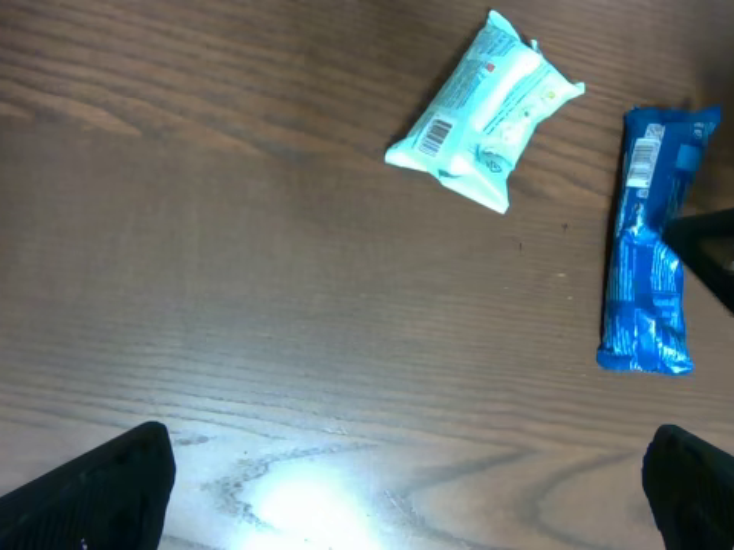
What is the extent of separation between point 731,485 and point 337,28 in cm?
33.6

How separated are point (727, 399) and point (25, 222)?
50.6 cm

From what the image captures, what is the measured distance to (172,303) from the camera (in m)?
0.32

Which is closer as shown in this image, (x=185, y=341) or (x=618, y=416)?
(x=185, y=341)

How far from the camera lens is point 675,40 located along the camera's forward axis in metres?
0.36

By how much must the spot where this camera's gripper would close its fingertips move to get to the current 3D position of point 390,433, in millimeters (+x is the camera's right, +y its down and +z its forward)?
(10, 72, 238)

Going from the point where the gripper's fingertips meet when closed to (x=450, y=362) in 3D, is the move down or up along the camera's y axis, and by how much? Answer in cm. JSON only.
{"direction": "down", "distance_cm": 2.7}

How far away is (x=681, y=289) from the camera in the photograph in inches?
13.03

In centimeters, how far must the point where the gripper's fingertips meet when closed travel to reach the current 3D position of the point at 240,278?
24.5

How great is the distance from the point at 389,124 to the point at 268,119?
7.9 centimetres

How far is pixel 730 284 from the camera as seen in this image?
0.807ft

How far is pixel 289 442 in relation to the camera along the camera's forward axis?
324 millimetres

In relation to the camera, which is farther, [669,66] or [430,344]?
[669,66]

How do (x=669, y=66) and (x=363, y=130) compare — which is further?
(x=669, y=66)

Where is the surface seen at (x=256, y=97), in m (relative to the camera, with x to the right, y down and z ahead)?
(-0.070, -0.114, 0.324)

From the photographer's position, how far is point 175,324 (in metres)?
0.32

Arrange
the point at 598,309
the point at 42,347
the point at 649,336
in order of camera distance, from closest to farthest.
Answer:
the point at 42,347
the point at 649,336
the point at 598,309

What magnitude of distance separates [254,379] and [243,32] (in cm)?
22.2

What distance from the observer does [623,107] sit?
14.11 inches

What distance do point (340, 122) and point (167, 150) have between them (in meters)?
0.11

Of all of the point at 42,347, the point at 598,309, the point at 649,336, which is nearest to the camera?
the point at 42,347

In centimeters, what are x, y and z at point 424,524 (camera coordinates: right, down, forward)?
(3.9, 17.1, 33.6)

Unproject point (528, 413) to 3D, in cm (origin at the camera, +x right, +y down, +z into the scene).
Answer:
(11.5, 9.9, 34.6)

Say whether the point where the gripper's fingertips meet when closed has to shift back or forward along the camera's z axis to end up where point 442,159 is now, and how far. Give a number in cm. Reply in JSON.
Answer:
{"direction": "forward", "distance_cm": 21.3}

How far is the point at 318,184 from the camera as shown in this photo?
32.9cm

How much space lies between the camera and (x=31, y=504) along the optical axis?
0.227 feet

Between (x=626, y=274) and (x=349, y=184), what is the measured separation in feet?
0.66
